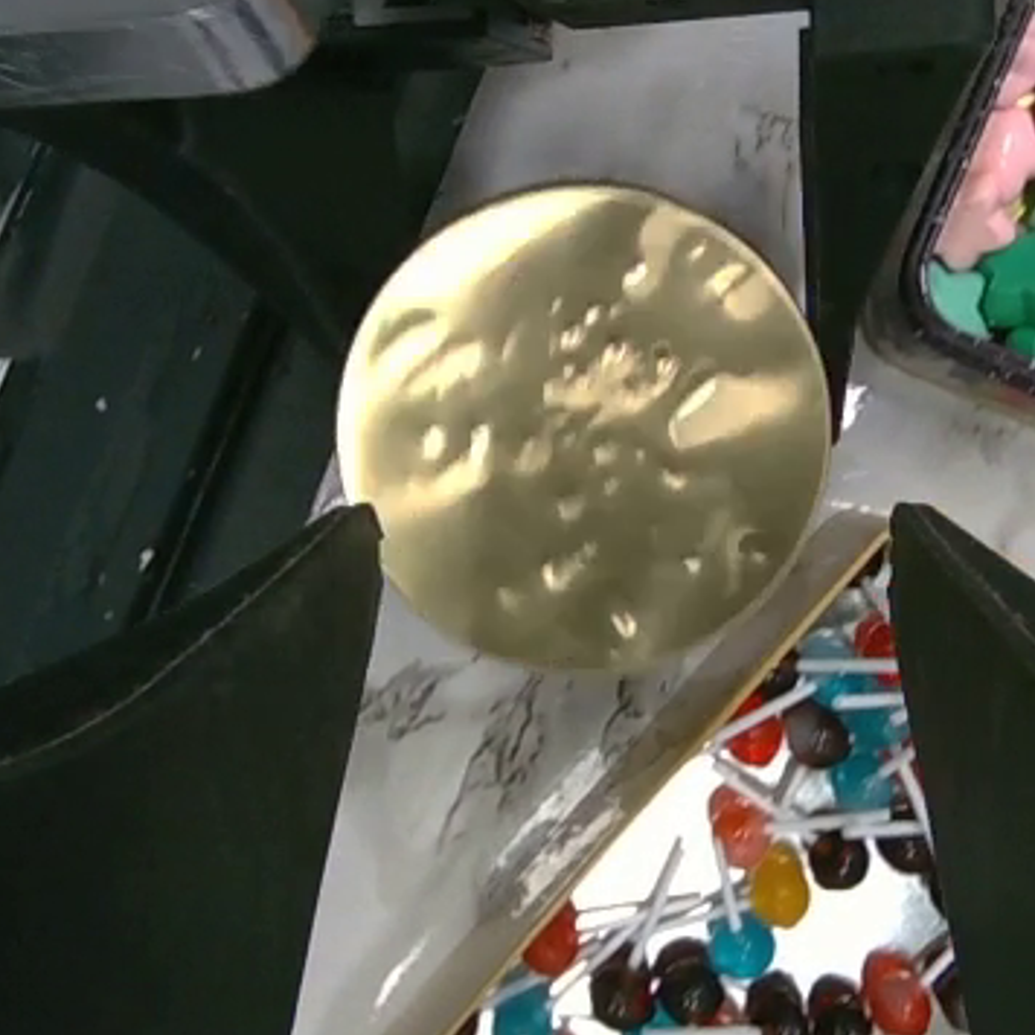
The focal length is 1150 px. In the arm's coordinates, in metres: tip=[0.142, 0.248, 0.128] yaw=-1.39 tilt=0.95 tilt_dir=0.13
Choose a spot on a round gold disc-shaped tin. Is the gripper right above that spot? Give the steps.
Round gold disc-shaped tin: at (588, 405)
Where the gripper would land: (623, 524)
Offset right in the image ≈ -0.006 m
Offset up in the image ≈ 0.018 m
Image right, in the arm's axes = (cos(yaw), sin(yaw)) = (cos(-1.39), sin(-1.39)) = (0.180, -0.984)
Image up, in the arm's axes = (-sin(yaw), cos(yaw)) = (0.984, 0.180)
Move = offset right * image right + offset up * image up = -0.006 * (0.180, -0.984) + 0.018 * (0.984, 0.180) = (0.017, 0.009) m
Goal = tip + move = (0.142, 0.248) + (0.017, 0.009) = (0.159, 0.257) m
Distance to move = sqrt(0.017^2 + 0.009^2) = 0.019 m
Lined up (within 0.02 m)? 0.019 < 0.02, so yes
